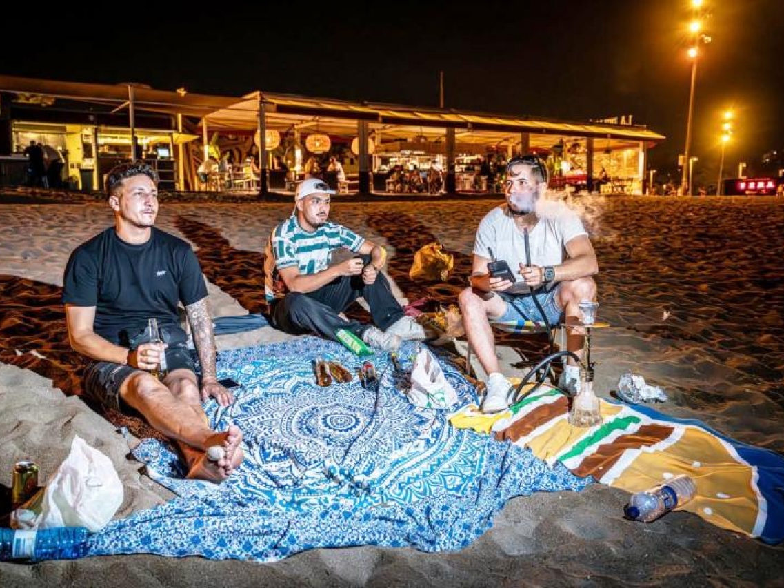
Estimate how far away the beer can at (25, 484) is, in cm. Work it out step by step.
Opposite edges: (18, 461), (18, 507)
Physical size ≈ 19.7 cm
Size in the image = 507 − 461 = 46 px
Focal length ≈ 570 px
Distance = focal length × physical size ÷ size in the image = 570 × 19.7 ÷ 46 = 244.1 cm
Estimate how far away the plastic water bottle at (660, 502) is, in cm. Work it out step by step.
Opposite edges: (624, 515), (696, 486)
Physical size ≈ 34.1 cm
Size in the image = √((696 − 624)² + (515 − 486)²) = 78 px
Distance = focal length × physical size ÷ size in the image = 570 × 34.1 ÷ 78 = 249.2 cm
